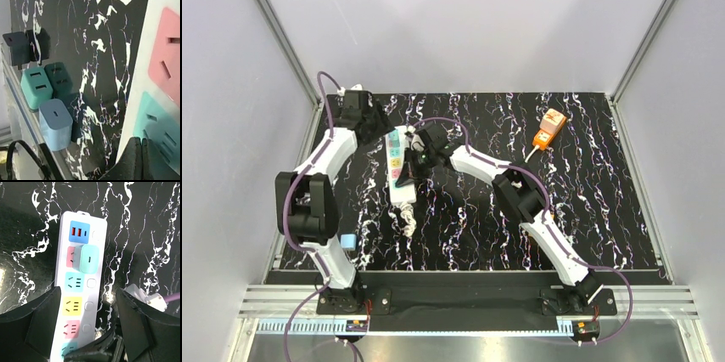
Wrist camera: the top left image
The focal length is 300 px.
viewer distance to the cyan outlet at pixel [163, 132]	13 cm
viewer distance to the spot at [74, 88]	31 cm
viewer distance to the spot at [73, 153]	38 cm
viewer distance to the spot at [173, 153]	13 cm
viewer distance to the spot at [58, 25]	31 cm
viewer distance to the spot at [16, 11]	43 cm
